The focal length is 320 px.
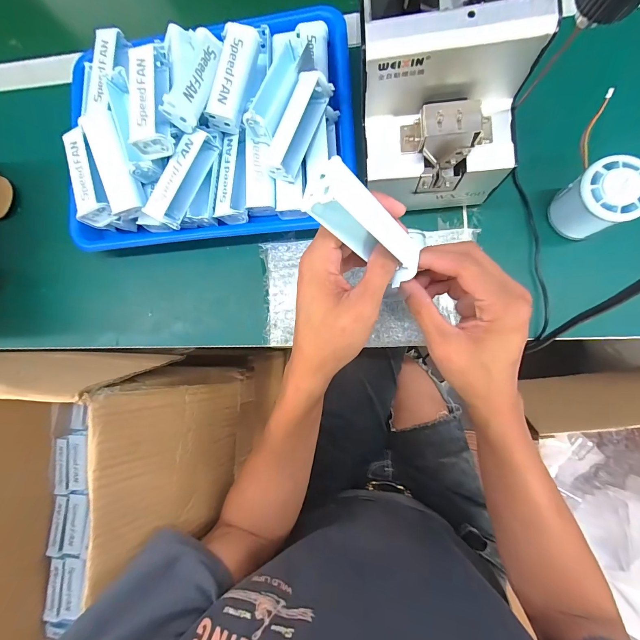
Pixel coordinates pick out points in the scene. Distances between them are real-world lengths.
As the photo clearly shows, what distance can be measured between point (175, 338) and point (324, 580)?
0.284 m

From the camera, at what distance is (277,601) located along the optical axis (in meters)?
0.240

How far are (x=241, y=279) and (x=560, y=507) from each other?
1.255 feet

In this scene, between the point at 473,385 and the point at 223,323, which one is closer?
the point at 473,385

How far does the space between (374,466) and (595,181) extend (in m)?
0.415

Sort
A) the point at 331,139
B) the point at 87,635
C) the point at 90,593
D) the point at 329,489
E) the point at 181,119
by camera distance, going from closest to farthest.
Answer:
1. the point at 87,635
2. the point at 90,593
3. the point at 181,119
4. the point at 331,139
5. the point at 329,489

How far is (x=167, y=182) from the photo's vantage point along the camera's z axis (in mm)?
323

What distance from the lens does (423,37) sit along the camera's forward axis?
21.1cm

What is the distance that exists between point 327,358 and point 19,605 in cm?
72.6

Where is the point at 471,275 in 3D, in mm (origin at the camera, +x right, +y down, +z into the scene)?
(108, -32, 226)

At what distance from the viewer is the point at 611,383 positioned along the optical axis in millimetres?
727

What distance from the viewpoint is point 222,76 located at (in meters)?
0.320

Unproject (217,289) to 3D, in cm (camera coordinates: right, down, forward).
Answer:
(-12.2, -3.7, 37.7)

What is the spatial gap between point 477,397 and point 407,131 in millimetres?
229

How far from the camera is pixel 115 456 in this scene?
27.5 centimetres

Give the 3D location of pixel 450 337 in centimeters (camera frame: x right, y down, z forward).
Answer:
(9.8, 1.3, 23.8)

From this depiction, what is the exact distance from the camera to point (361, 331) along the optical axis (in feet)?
0.760

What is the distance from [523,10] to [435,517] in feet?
1.661

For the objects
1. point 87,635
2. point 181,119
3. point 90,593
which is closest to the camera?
point 87,635

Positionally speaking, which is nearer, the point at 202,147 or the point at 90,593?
the point at 90,593

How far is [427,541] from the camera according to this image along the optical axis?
0.334 metres

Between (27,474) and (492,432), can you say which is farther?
(27,474)

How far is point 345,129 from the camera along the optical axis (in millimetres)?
341
